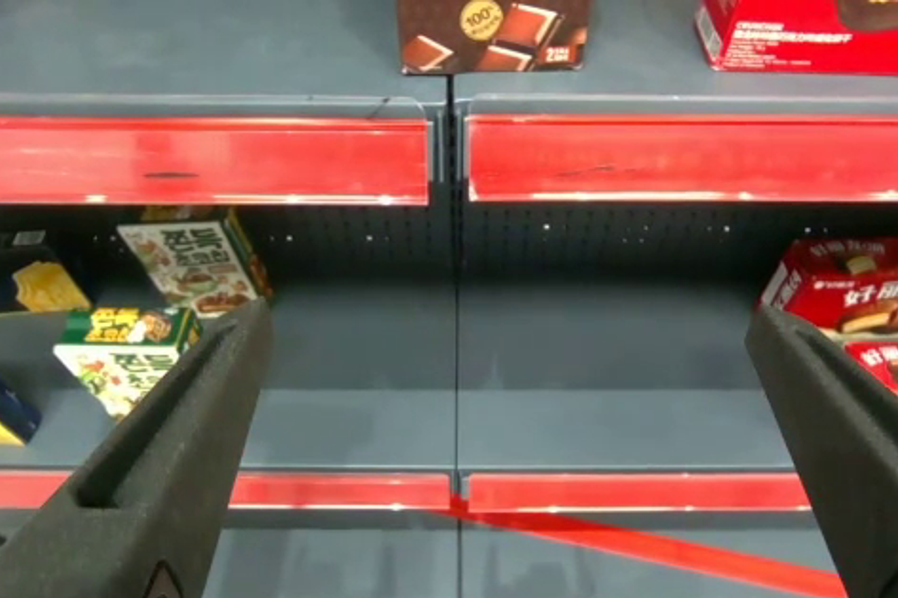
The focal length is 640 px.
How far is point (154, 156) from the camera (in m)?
0.30
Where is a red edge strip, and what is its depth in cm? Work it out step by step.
Position in the image: (27, 160)
Endpoints: (146, 202), (147, 118)
Span in the image = sqrt((147 - 146)**2 + (202 - 118)**2) = 84 px
Physical span ~ 4.0 cm
Depth = focal length * physical span / span in the image = 640 * 4.0 / 84 = 30.5 cm
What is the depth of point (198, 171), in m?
0.31
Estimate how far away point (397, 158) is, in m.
0.31
